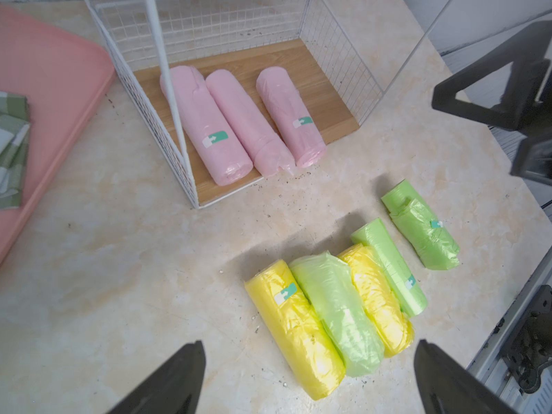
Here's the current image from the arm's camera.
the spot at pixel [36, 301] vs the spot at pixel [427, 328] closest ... The spot at pixel [36, 301].
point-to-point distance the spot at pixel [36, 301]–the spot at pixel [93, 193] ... 0.106 m.
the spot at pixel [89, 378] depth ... 0.227 m.
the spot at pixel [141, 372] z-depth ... 0.235 m.
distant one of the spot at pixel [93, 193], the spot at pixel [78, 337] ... The spot at pixel [93, 193].
